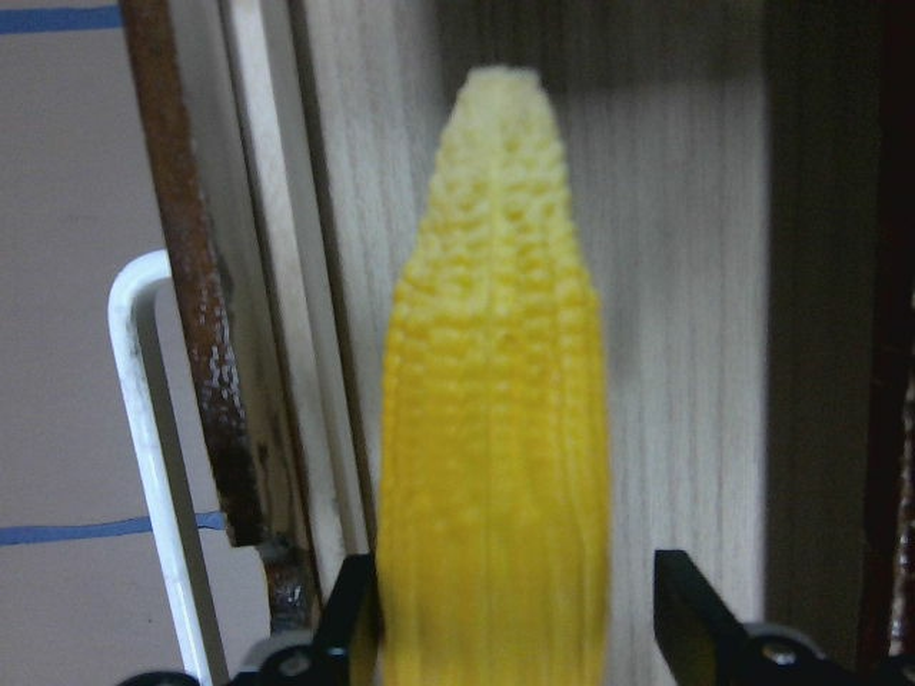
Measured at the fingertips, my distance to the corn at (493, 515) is 2.4 cm.
